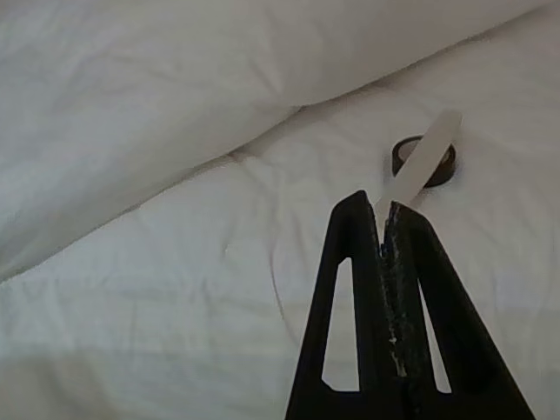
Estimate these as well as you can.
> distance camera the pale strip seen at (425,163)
About 45.7 cm.
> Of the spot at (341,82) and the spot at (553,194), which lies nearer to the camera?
The spot at (553,194).
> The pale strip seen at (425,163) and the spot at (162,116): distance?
About 21.5 cm.
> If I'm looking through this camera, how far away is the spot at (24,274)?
About 47.0 cm.
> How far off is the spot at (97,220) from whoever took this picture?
About 46.6 cm.
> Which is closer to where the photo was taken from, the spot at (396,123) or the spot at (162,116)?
The spot at (162,116).
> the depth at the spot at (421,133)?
About 52.3 cm.
